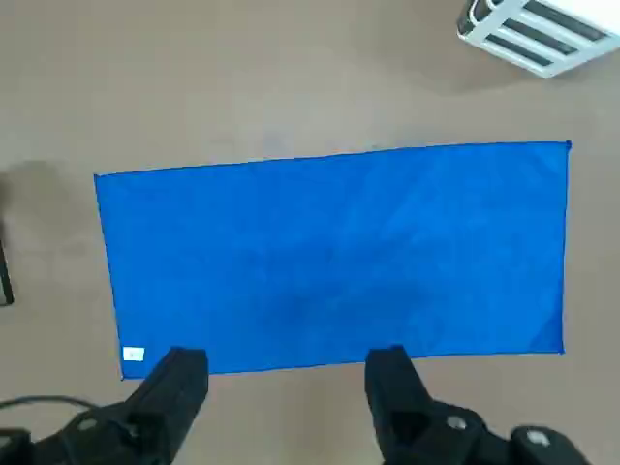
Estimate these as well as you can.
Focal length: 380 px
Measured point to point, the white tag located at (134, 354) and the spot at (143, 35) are 20.0in apart.
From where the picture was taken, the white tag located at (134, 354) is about 24.8in away.
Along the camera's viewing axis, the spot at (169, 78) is 22.3in out.
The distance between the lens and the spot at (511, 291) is 23.9in.
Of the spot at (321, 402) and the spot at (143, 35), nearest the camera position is the spot at (143, 35).
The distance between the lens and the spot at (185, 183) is 23.1in.
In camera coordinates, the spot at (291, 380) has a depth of 25.1in.
